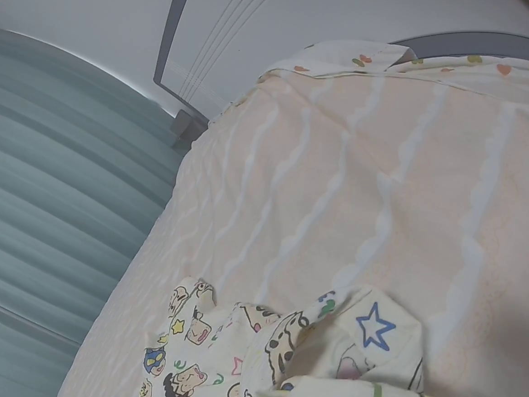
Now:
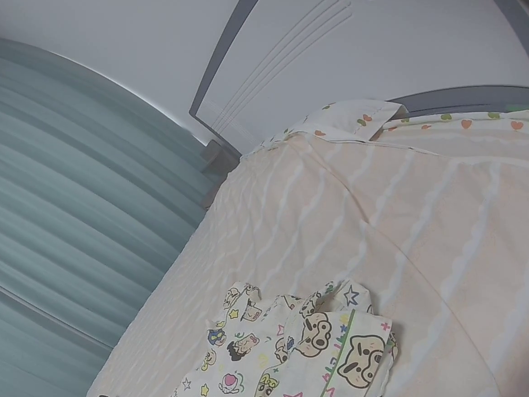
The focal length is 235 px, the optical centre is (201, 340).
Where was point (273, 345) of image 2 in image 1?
[224, 394]
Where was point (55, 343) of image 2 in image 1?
[22, 342]
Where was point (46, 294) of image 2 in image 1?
[7, 290]
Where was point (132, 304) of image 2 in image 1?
[100, 296]
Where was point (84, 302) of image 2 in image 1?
[48, 296]
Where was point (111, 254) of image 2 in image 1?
[74, 243]
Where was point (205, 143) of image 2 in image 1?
[174, 114]
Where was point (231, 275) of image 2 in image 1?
[184, 267]
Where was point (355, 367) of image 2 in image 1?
out of view
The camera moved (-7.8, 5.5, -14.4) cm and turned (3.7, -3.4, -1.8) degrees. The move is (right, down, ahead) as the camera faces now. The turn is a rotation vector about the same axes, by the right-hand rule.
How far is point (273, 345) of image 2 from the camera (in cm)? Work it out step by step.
Same point in image 1: (224, 394)
Lens distortion: small
With the camera's turn undone = (224, 394) rotated by (-3.7, 3.4, 1.8) degrees = (237, 412)
Disparity in y = 412 - 345 = 67 px
Pixels from centre = 412 - 340 = 72 px
Depth = (focal length * move down - pixels from centre * move ahead) / disparity = (235 * 5.5 - 72 * (-14.4)) / 67 = (1292.5 - (-1036.8)) / 67 = 2329.3 / 67 = 34.8 cm
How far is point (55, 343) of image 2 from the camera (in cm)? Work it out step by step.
Same point in image 1: (22, 342)
Lens distortion: too large to triangulate
Depth ≈ 176.6 cm
